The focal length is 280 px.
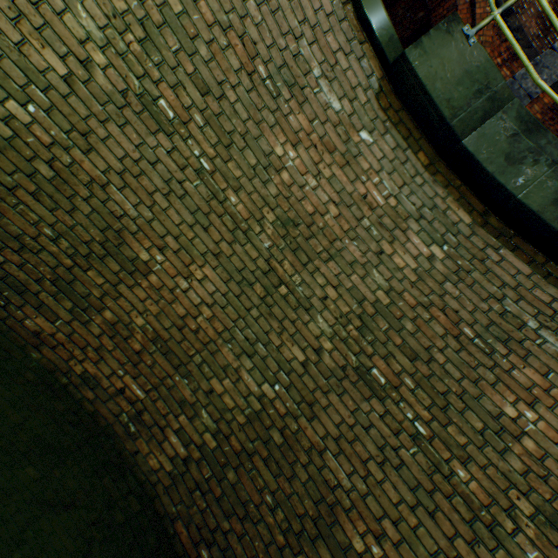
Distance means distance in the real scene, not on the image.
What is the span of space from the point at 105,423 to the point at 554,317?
4316 mm

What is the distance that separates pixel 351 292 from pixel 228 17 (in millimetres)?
2645

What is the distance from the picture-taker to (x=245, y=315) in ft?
9.27

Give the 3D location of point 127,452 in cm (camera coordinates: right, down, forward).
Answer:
(-147, 169, 272)

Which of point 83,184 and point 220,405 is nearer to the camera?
point 83,184

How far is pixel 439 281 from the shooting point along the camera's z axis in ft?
9.09

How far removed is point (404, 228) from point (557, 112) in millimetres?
6744

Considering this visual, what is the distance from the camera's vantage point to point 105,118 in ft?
7.55

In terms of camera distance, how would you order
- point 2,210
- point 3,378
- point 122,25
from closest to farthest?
point 122,25
point 2,210
point 3,378

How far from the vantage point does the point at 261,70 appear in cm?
254

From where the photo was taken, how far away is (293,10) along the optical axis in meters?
2.47

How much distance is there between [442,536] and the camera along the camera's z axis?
2131mm

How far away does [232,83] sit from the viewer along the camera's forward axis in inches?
98.6

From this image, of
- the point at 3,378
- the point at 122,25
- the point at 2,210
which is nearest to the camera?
the point at 122,25

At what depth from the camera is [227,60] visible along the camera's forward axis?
244cm

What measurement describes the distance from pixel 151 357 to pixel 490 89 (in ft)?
13.6

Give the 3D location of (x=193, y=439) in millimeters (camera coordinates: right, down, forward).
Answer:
(-834, 1563, 2711)

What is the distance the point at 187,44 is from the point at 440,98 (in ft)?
7.48

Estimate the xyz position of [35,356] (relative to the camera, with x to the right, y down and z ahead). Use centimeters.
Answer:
(-230, 73, 263)

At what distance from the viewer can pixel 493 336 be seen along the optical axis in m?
2.57

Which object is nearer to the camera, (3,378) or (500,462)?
(500,462)

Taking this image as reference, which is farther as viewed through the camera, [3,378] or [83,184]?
[3,378]

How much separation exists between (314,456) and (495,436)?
1.51 metres
